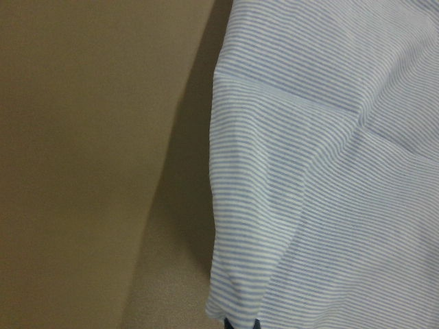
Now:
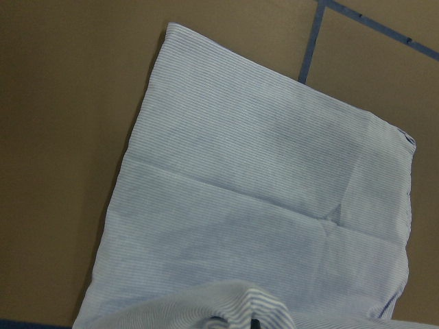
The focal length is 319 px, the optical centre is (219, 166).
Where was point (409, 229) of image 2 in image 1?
out of view
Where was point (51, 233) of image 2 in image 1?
out of view
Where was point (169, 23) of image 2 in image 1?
out of view
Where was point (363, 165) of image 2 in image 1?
out of view
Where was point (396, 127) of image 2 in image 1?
out of view
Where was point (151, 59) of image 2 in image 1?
out of view
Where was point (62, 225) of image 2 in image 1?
out of view
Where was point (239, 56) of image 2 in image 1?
out of view
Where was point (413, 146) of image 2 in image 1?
out of view
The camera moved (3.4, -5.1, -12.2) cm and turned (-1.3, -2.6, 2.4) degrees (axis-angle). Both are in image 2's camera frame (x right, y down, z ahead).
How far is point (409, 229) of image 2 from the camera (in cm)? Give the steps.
Same point in image 1: out of view, so can't triangulate
Estimated depth: about 38.8 cm
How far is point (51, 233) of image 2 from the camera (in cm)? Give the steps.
Same point in image 1: out of view, so can't triangulate
Estimated depth: about 28.3 cm
